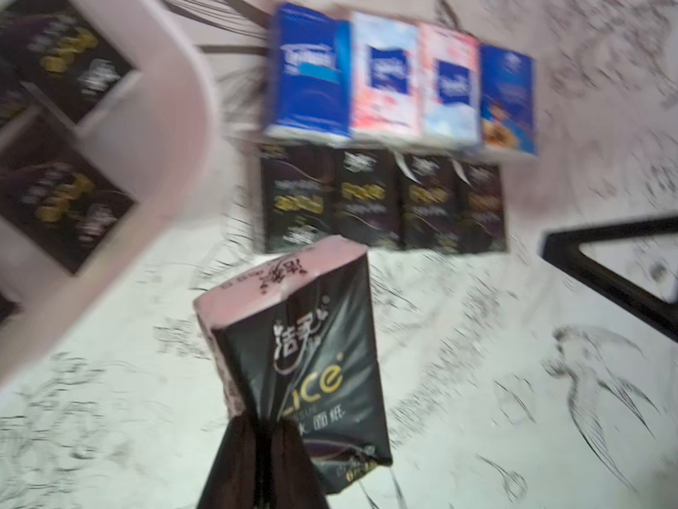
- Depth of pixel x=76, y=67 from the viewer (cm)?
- Approx. 16.5 centimetres
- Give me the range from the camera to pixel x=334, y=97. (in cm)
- Approx. 23.1 centimetres
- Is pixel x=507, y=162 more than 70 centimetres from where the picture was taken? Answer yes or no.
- No
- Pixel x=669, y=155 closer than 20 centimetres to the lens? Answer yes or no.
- No
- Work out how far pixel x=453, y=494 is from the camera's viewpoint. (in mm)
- Approx. 309 millimetres
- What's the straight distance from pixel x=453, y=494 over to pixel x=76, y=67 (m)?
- Approx. 0.350 metres
